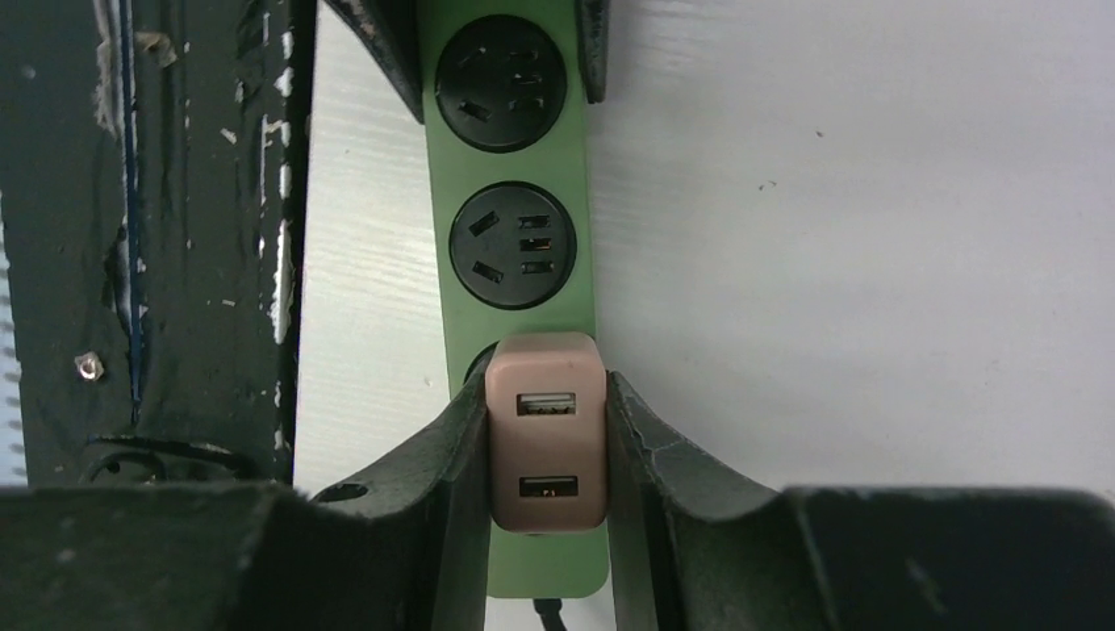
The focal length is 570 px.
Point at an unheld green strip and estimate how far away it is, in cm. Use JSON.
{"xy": [551, 565], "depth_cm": 18.1}
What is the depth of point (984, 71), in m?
0.17
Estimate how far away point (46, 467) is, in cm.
24.0
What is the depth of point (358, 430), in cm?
22.6
